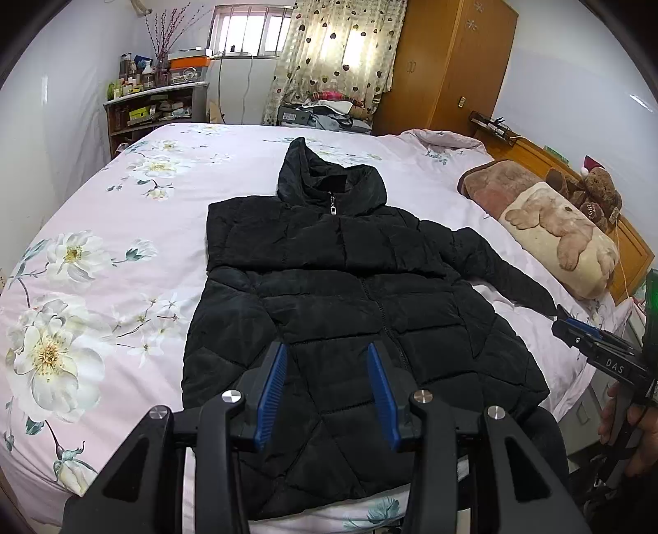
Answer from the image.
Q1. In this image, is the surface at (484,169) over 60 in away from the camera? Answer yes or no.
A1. No

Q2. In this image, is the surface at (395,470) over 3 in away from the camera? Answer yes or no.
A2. Yes

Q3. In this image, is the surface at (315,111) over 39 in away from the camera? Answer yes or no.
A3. Yes

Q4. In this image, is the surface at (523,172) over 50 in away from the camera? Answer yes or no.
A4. No

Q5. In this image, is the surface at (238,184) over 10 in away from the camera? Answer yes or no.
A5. Yes

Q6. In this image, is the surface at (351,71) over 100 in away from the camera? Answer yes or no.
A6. No

